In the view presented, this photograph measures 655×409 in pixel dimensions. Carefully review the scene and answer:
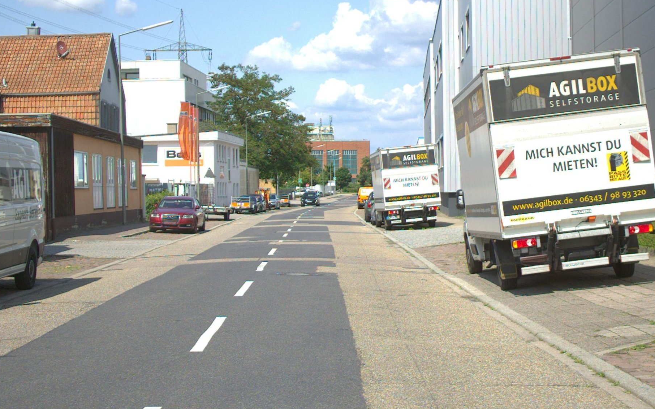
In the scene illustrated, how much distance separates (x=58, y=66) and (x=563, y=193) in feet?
176

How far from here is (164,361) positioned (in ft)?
36.4

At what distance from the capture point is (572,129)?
680 inches

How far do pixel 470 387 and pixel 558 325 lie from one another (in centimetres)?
473

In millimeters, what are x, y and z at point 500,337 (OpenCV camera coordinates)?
(1874, 1429, 13398)

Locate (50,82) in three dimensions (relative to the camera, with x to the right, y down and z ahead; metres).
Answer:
(-14.83, -6.52, 66.22)

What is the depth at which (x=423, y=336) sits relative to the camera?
13.3m

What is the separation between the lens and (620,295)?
1676 centimetres

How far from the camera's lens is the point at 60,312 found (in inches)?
637

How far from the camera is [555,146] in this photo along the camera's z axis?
56.6 ft

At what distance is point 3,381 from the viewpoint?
1019 cm

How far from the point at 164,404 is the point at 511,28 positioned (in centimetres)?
4285

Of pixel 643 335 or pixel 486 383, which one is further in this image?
pixel 643 335

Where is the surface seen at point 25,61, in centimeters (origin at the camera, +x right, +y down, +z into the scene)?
(-1653, -777, 6768)

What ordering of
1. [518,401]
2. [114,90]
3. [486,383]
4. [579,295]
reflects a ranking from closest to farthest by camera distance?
[518,401], [486,383], [579,295], [114,90]

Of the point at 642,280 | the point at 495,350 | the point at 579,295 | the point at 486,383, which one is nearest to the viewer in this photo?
the point at 486,383

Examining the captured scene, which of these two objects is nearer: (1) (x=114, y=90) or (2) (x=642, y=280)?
(2) (x=642, y=280)

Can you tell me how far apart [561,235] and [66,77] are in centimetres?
5252

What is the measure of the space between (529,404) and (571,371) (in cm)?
182

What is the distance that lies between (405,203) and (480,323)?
33.8 metres

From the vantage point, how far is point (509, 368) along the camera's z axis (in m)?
10.8

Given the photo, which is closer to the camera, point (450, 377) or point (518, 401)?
point (518, 401)

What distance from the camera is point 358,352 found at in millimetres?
11577
